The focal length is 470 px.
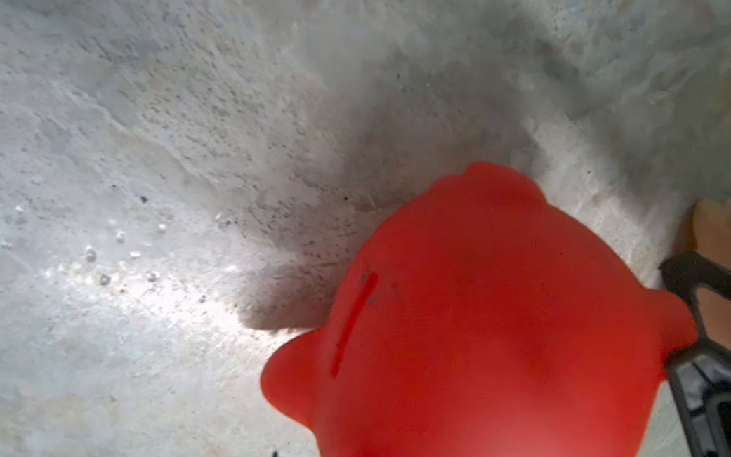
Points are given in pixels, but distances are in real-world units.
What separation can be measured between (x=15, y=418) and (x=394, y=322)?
124 millimetres

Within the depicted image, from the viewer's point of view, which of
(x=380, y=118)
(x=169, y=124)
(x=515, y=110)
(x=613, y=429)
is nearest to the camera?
(x=613, y=429)

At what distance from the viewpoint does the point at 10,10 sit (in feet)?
0.387

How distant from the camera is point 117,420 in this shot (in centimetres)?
17.5

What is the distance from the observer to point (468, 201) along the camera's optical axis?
14.4cm

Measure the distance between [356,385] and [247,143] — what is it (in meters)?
0.076

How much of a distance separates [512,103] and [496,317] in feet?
0.315

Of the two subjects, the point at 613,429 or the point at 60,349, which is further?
the point at 60,349

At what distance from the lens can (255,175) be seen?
155mm

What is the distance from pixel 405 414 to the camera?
12.0 cm

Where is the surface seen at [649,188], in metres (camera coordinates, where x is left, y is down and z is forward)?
(-0.157, -0.020, 0.243)

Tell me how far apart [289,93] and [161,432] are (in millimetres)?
125

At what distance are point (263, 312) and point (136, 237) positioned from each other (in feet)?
0.164

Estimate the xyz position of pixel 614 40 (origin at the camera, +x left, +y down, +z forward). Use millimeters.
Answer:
(-107, -75, 189)

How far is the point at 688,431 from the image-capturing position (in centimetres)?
13.9

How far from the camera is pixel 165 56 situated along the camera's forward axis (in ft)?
0.435

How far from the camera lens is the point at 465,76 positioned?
169 millimetres

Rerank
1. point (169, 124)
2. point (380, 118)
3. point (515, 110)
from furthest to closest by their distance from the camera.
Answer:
point (515, 110)
point (380, 118)
point (169, 124)

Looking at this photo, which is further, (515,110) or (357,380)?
(515,110)

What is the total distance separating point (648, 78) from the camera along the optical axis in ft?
0.678

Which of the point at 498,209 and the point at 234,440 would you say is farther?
the point at 234,440

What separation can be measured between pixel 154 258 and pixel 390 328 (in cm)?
7.9

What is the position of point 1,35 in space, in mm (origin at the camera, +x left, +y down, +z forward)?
(83, -42, 119)
